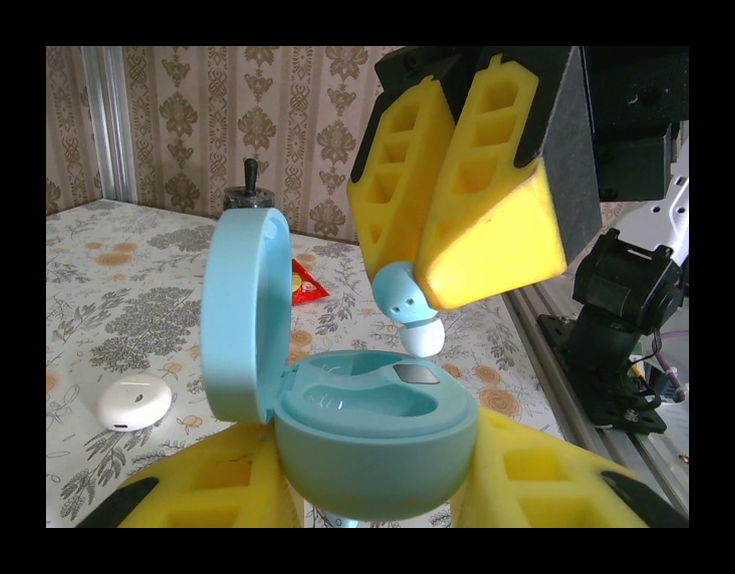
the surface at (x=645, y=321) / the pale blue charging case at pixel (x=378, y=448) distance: 16.1 inches
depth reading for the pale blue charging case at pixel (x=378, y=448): 2.3 inches
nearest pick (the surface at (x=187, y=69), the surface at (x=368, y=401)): the surface at (x=368, y=401)
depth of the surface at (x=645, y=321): 14.6 inches
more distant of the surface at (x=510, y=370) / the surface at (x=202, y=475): the surface at (x=510, y=370)
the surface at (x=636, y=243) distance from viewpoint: 14.4 inches
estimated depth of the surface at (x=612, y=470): 2.4 inches
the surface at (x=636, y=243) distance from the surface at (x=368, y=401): 15.3 inches
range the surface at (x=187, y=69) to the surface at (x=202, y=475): 29.9 inches
